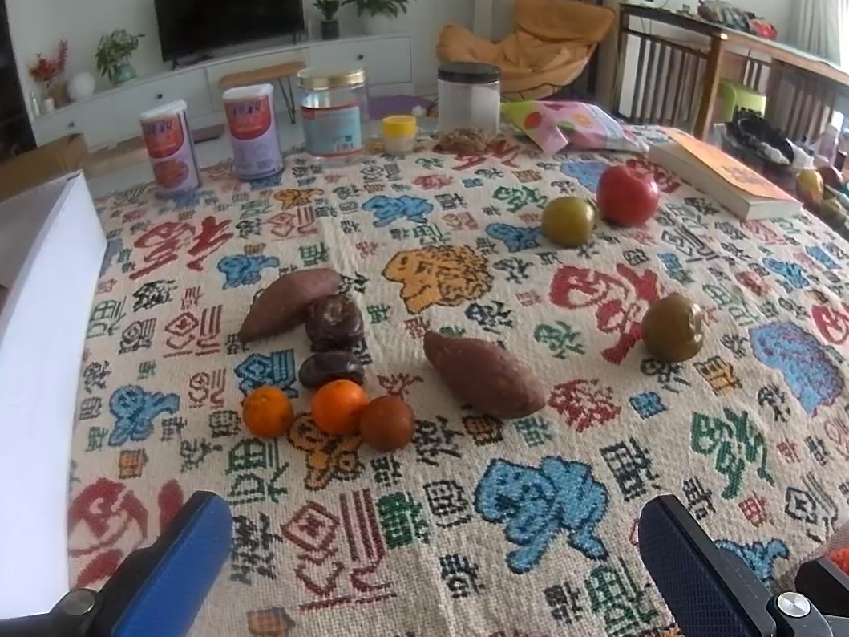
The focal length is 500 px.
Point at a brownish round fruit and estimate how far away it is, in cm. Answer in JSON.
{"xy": [386, 424], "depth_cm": 27.6}
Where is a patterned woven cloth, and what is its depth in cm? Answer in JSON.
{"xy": [444, 609], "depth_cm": 21.8}
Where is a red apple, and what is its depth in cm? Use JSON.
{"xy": [627, 196], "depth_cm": 46.2}
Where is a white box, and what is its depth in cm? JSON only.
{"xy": [26, 456], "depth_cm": 21.3}
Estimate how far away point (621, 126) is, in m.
0.725
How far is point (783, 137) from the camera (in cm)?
82.9
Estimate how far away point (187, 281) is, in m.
0.425
